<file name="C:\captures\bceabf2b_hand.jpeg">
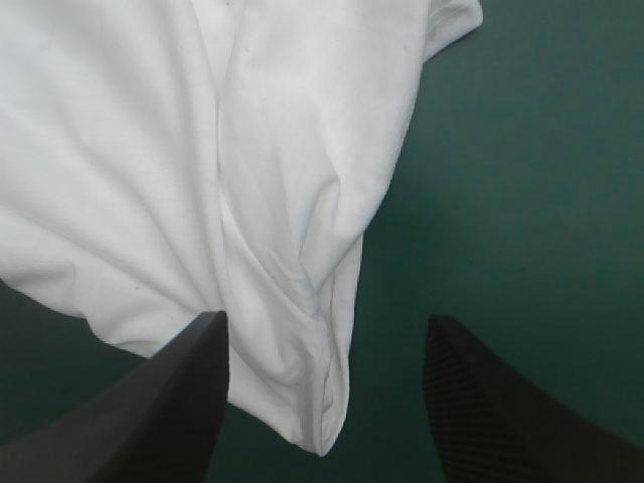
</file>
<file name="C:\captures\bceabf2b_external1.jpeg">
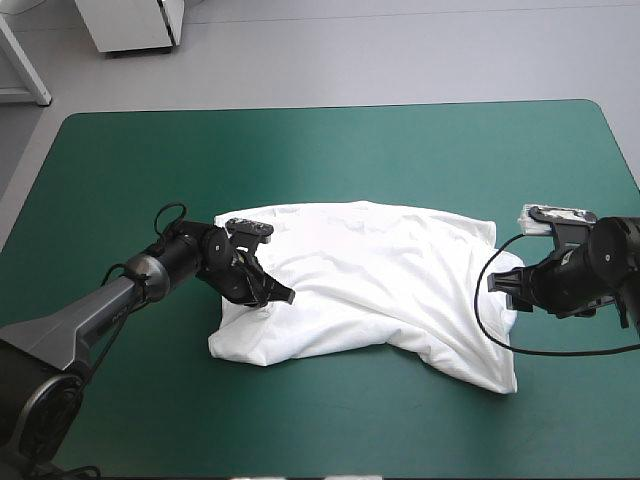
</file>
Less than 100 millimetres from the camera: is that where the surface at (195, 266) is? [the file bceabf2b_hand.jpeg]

No.

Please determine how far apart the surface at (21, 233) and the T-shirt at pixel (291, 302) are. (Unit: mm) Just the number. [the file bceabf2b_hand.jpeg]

139

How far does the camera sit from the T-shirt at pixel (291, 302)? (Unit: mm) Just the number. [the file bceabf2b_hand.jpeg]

213

